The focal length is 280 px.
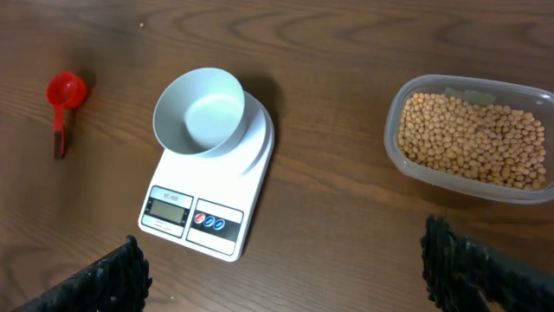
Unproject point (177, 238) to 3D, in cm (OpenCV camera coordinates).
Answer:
(-12.4, 10.8, 36.0)

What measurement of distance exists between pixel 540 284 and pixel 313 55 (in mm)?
416

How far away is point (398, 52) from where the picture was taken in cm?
40.1

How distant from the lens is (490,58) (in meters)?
0.368

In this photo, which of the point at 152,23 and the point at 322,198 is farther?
the point at 152,23

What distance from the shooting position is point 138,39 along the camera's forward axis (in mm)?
531

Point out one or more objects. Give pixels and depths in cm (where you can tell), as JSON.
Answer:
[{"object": "beans", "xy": [472, 138], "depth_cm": 28.6}, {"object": "clear tub", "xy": [407, 165]}]

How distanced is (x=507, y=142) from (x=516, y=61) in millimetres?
155

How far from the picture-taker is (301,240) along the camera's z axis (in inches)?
13.39

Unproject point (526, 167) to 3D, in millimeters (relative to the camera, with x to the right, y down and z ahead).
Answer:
(245, 13, 269)

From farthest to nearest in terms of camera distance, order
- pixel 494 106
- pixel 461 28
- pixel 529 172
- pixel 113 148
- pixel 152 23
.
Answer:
pixel 152 23 → pixel 113 148 → pixel 461 28 → pixel 494 106 → pixel 529 172

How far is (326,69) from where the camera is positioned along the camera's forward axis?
41.6cm

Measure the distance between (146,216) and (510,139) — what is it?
433 millimetres

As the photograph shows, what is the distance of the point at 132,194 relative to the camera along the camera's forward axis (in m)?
0.415

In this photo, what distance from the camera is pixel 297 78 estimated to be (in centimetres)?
42.2

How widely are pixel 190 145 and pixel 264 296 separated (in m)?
0.209

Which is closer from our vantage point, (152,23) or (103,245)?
(103,245)

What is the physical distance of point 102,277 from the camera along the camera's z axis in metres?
0.077
